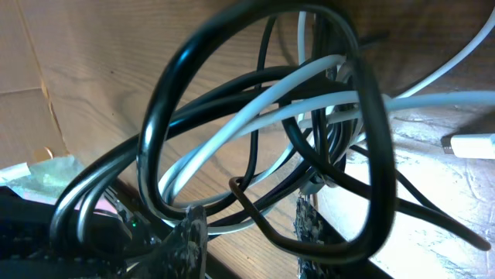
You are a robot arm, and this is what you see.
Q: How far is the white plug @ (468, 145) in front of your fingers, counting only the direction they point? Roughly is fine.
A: 3 cm
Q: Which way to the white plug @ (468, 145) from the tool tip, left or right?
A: right
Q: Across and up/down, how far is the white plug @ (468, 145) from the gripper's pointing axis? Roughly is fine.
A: right 10 cm and up 2 cm
